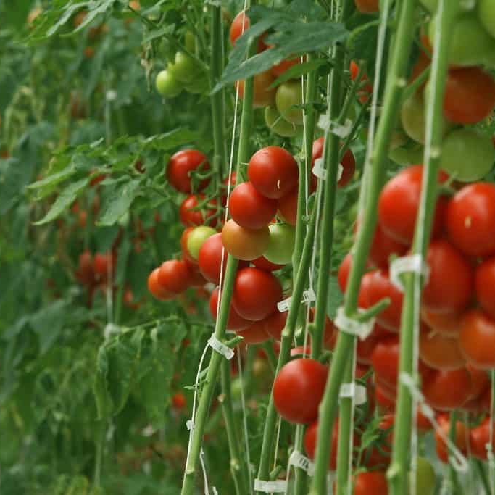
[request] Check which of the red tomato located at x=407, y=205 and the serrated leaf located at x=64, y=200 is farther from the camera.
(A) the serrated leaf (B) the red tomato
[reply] A
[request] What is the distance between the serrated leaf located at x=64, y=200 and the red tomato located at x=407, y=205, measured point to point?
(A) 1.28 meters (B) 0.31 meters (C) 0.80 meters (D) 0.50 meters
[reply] C
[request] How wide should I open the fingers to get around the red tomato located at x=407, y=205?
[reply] 0.06 meters
